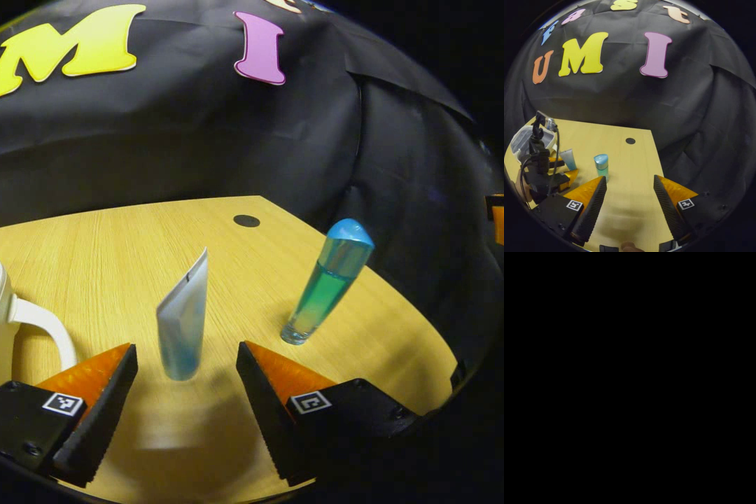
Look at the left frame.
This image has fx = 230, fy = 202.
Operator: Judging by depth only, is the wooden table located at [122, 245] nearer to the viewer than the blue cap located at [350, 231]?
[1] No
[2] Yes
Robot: [1] No
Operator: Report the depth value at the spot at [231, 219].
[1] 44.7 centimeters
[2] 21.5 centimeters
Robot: [1] 44.7 centimeters
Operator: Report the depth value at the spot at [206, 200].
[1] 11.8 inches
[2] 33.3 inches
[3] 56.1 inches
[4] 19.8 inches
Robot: [4] 19.8 inches
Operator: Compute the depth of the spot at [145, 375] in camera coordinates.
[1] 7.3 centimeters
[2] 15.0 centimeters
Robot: [2] 15.0 centimeters
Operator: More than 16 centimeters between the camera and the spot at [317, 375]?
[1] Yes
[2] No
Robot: [2] No
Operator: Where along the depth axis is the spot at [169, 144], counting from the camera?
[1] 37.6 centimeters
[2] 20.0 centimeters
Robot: [1] 37.6 centimeters
